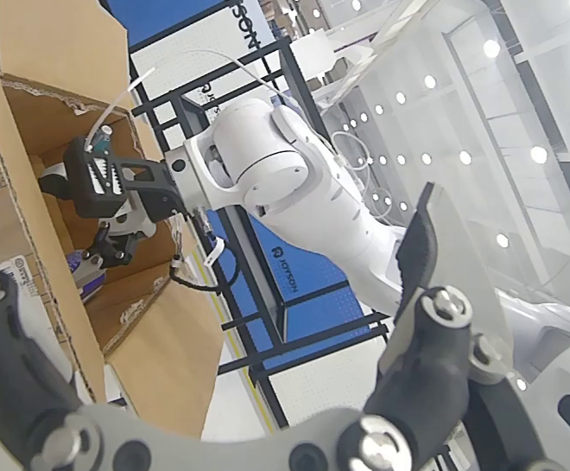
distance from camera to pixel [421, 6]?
5096 millimeters.
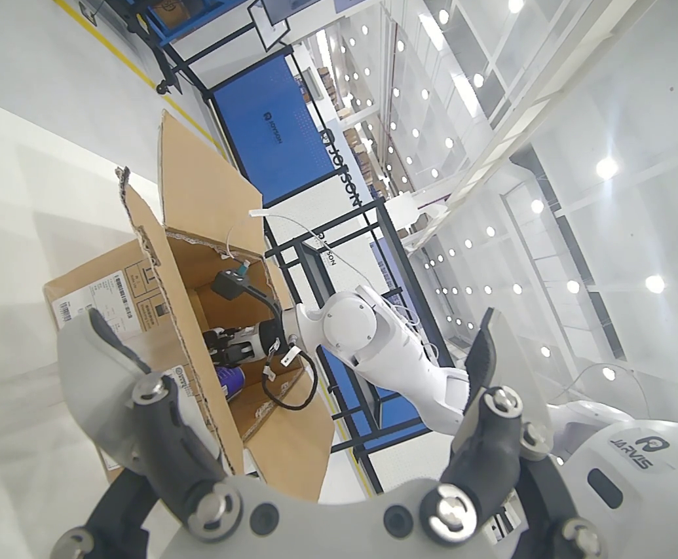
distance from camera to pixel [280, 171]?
3454 millimeters.
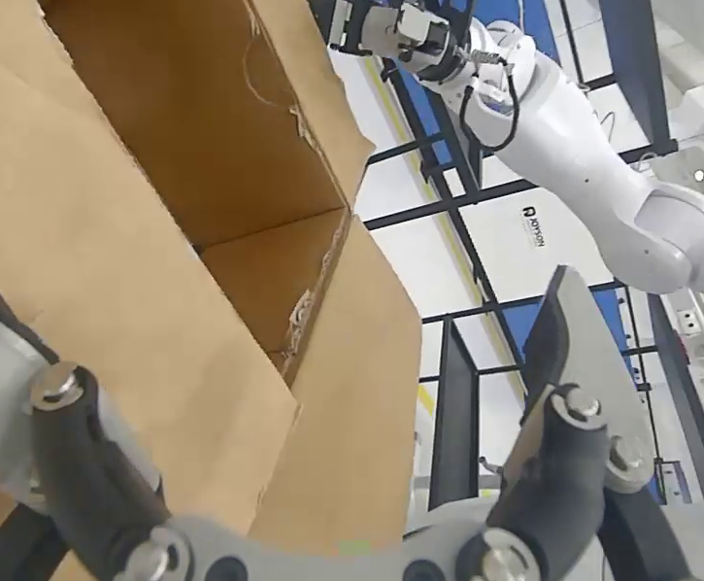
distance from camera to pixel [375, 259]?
351 millimeters.
